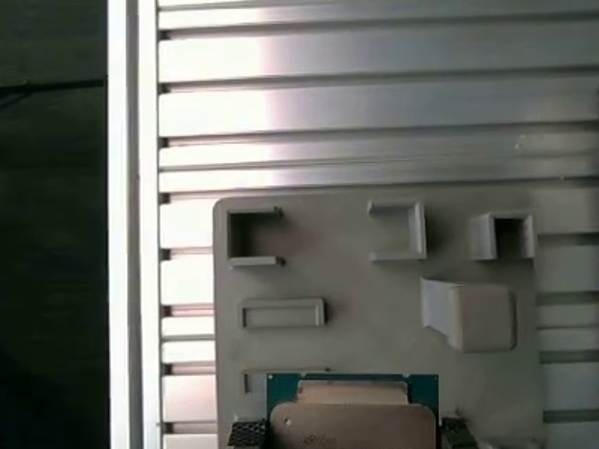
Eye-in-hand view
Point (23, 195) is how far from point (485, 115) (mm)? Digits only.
1132
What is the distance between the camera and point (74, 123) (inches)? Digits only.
50.8
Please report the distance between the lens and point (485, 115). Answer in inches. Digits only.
16.3
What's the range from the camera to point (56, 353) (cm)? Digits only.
125.5
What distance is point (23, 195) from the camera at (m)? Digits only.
1.285
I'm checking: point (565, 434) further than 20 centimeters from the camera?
yes
